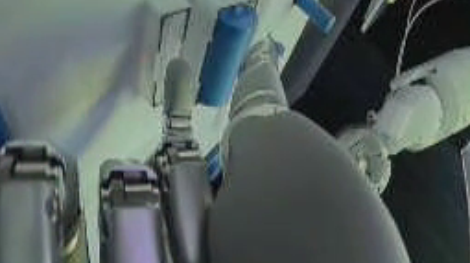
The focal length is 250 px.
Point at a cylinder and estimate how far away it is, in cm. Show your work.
Position in the image: (225, 54)
Endpoints: (209, 47), (242, 57)
Span in the image = sqrt((242 - 209)^2 + (57 - 47)^2) = 34 px
Real span ≈ 2.1 cm
Distance = focal length * real span / span in the image = 250 * 2.1 / 34 = 15.4 cm
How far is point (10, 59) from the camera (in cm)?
7.3
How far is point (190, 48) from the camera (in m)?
0.141
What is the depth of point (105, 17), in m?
0.100
